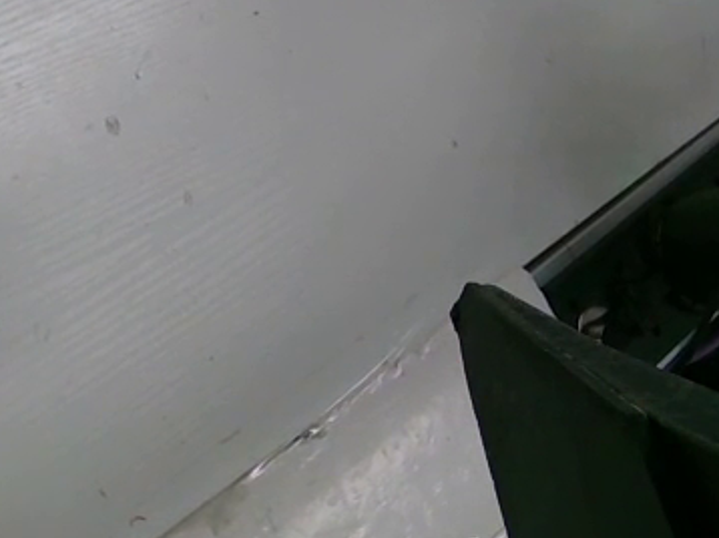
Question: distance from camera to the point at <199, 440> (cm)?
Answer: 33.2cm

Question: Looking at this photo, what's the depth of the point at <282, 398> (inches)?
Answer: 13.9in

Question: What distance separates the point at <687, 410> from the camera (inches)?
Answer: 3.6in

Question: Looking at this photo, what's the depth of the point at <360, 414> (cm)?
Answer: 36.8cm

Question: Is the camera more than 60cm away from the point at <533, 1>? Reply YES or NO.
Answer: NO

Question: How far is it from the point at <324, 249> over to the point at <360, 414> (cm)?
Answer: 7.7cm

